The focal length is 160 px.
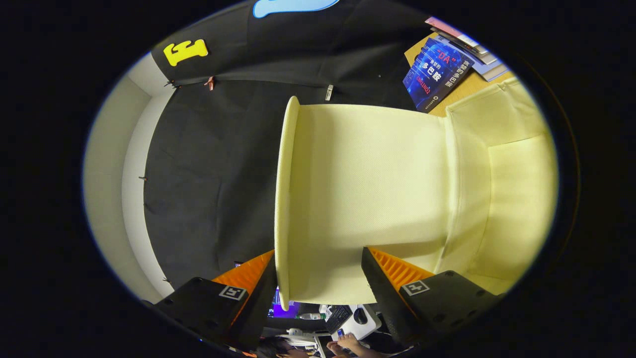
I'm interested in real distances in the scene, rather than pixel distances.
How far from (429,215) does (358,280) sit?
4.20 inches

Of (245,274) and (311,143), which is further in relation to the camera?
(311,143)

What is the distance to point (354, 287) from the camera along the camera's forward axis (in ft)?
0.454

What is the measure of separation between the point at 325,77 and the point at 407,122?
0.820 meters

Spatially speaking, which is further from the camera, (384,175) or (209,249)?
(209,249)

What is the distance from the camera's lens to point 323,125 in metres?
0.154

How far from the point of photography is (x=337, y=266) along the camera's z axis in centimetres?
14.3

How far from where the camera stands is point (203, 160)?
678mm

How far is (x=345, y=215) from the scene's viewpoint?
0.483 feet

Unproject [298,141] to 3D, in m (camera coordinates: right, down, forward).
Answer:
(-0.023, -0.050, 0.154)

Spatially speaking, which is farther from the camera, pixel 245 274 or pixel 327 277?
pixel 327 277

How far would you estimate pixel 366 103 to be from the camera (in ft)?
2.484

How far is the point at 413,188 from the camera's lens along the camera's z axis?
0.472 feet

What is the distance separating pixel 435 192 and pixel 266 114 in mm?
836

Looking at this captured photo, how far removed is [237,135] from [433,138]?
0.824 meters

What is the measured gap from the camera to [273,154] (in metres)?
0.737

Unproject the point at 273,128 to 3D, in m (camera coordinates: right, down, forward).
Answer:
(-0.241, -0.324, 0.738)

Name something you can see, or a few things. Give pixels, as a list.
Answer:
- worktop (459, 92)
